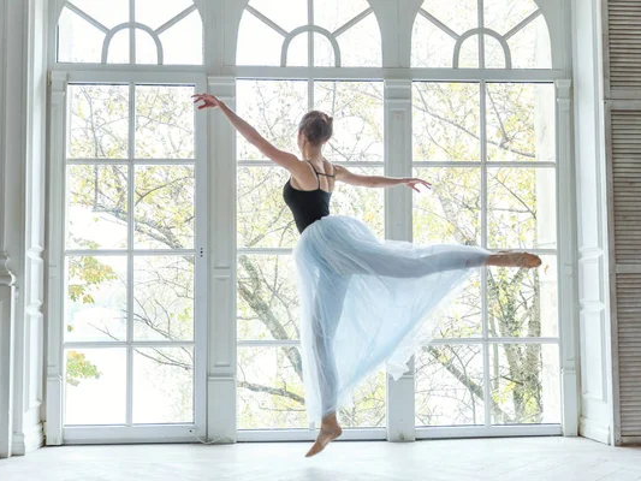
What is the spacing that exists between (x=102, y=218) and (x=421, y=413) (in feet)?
7.61

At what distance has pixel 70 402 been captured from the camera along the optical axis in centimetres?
478

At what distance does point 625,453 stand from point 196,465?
2258mm

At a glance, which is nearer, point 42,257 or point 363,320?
point 363,320

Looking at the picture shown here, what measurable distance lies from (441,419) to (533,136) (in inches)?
74.3

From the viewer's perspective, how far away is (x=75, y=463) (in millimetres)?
4068

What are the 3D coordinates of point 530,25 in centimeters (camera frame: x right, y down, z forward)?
(133, -136, 513)

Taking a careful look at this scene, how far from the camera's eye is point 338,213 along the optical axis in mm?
5064

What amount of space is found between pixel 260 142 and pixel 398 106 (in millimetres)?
1269

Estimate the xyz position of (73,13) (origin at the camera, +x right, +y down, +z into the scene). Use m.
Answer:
(-1.49, -1.37, 4.86)

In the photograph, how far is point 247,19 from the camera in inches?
194

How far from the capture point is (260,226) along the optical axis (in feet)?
16.2

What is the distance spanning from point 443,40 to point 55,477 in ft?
11.0

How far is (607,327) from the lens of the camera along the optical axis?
181 inches

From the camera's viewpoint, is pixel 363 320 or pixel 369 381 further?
pixel 369 381

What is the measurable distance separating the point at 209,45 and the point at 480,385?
2681mm

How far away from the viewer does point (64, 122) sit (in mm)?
4780

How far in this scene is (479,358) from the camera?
511 cm

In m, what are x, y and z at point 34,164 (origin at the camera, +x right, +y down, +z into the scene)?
(-1.61, -0.43, 4.54)

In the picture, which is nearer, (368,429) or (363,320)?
(363,320)

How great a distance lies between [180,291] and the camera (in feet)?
15.8
